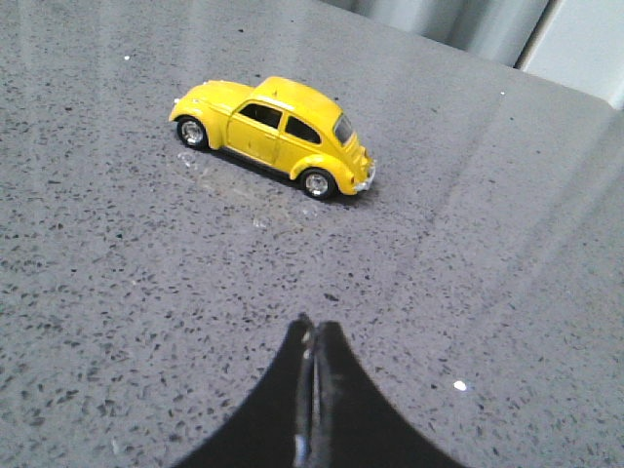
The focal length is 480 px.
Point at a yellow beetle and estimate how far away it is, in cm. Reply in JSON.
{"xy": [280, 124], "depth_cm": 23.4}
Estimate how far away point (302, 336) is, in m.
0.10
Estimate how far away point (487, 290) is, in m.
0.23
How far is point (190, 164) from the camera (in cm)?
24.1
